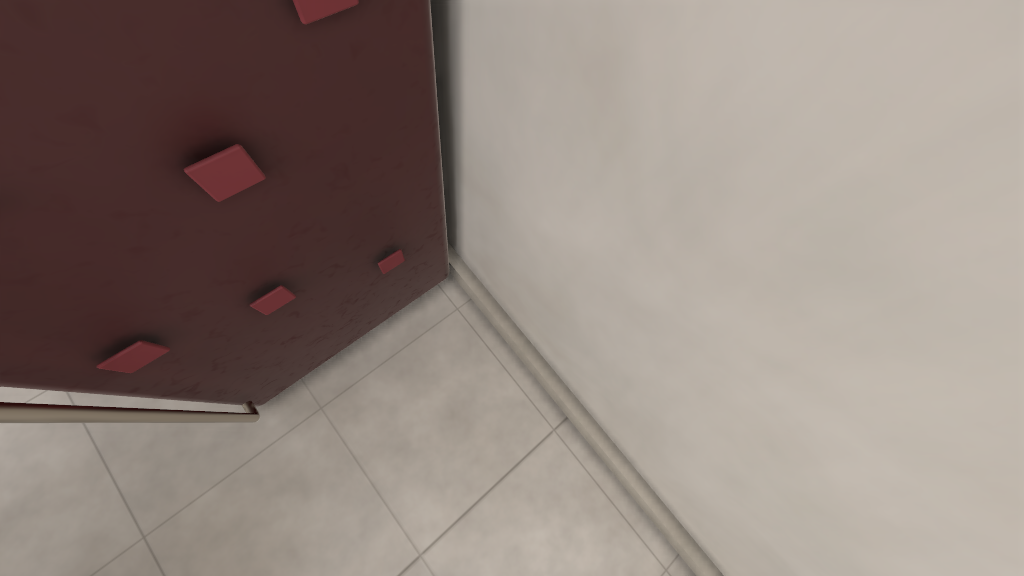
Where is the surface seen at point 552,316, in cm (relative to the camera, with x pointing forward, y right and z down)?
(90.2, 9.6, 6.8)

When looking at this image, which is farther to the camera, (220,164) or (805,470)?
(805,470)

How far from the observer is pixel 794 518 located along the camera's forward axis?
59.0 centimetres

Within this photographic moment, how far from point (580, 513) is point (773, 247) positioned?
1.050m

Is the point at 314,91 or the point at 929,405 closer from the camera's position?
the point at 929,405

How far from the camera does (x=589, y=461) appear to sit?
117.7 centimetres

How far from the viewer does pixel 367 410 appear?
114.5 cm

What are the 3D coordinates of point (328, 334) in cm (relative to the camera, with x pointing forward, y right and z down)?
(100.6, -48.5, 12.3)

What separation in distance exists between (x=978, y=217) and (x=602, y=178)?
31.3 cm

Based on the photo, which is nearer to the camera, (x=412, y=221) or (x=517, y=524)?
(x=412, y=221)

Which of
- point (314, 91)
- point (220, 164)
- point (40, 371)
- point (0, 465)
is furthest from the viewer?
point (0, 465)

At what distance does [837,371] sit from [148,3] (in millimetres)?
676

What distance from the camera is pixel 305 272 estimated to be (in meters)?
0.714

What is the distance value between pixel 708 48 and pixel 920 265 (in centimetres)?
21.8

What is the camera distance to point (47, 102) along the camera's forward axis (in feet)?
0.984

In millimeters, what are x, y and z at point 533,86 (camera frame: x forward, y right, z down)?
(477, 27, -253)

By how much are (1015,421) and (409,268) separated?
991 mm

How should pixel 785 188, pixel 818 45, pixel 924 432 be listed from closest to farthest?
pixel 818 45
pixel 785 188
pixel 924 432

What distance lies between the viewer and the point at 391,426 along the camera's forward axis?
1.139m

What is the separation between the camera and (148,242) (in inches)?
17.80

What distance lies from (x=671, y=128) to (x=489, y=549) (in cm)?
115.2

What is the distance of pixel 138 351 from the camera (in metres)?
0.549

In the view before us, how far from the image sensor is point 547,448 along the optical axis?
117.4 centimetres
